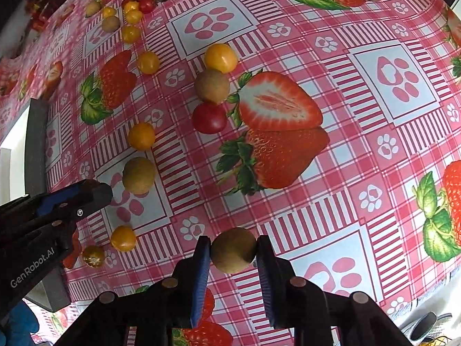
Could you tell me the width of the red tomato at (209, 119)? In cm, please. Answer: 2.4
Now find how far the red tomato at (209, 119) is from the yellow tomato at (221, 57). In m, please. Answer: 0.049
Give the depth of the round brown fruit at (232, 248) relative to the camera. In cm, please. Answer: 10.9
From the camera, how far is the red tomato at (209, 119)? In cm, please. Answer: 13.4
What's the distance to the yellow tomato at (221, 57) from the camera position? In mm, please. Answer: 130
